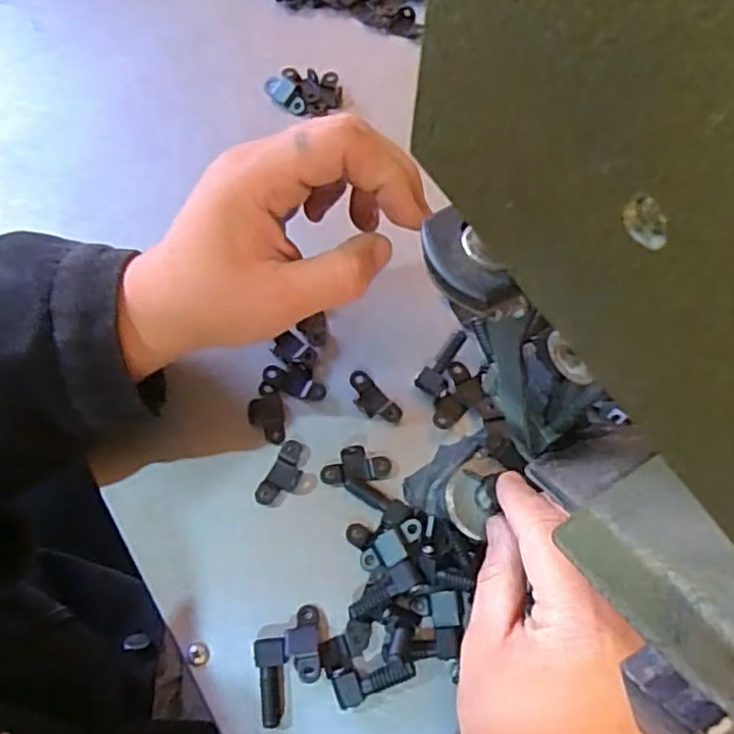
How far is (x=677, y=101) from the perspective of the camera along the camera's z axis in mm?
65

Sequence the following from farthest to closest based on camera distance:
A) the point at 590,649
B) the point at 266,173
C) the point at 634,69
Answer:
the point at 266,173, the point at 590,649, the point at 634,69

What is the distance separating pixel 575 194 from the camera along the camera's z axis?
3.36 inches

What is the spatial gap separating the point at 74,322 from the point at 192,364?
0.079m

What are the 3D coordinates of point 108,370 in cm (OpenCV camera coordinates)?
(-10.7, 0.2, 28.0)

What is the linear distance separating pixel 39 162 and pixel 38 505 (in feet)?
1.121

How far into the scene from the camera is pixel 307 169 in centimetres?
25.3

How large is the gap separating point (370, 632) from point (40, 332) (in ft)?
0.635

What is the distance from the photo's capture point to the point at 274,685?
0.290m

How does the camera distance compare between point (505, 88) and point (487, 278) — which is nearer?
point (505, 88)

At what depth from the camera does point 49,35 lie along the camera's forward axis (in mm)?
463

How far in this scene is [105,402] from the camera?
289mm

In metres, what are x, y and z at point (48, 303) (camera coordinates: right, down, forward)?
(-0.133, -0.026, 0.284)

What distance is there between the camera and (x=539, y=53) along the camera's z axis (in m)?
0.078

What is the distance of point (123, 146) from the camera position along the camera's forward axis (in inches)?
16.60

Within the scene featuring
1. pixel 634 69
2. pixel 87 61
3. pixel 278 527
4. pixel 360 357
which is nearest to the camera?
pixel 634 69

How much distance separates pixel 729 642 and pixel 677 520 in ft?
0.103

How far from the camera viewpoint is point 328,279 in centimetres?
26.2

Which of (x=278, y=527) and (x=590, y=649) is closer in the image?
(x=590, y=649)

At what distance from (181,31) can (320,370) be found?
10.54 inches

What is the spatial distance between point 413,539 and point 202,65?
333mm

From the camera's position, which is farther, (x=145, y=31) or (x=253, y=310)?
(x=145, y=31)

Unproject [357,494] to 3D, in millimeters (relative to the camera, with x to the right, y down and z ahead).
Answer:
(-5, 62, 323)
